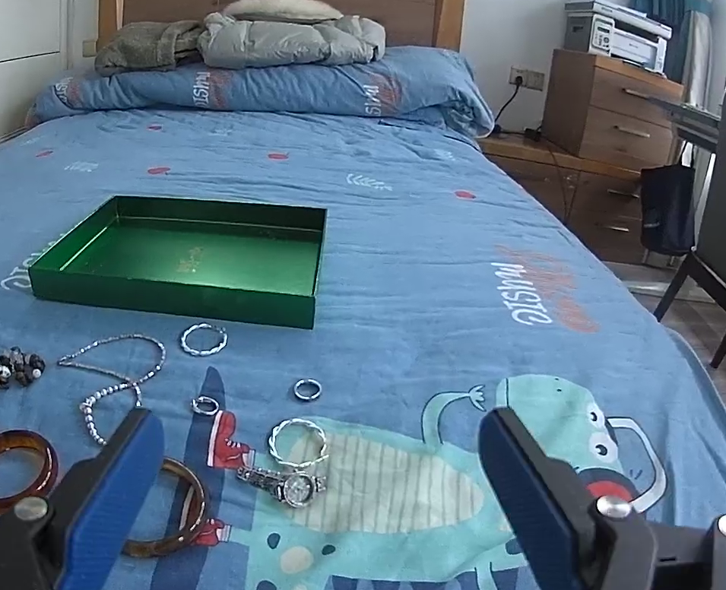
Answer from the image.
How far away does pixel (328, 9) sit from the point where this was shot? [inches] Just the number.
57.5
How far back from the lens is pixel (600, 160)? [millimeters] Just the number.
1648
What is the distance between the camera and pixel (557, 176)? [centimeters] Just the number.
165.6
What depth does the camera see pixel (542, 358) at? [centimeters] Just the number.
41.4
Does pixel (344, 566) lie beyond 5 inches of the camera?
yes
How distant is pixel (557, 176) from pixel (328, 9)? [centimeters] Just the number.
106.0
